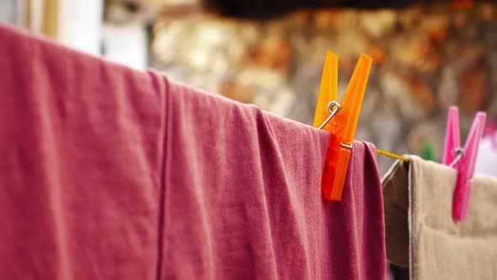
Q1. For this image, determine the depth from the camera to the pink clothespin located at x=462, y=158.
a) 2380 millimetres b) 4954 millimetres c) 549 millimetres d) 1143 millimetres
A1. c) 549 millimetres

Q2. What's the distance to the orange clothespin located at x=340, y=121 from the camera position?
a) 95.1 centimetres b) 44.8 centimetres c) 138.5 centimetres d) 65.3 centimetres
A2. b) 44.8 centimetres

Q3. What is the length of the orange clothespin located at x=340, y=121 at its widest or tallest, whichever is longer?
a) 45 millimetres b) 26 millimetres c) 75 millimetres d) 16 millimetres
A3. c) 75 millimetres

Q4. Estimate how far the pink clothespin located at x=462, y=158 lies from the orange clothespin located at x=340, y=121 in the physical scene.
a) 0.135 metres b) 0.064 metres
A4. a) 0.135 metres

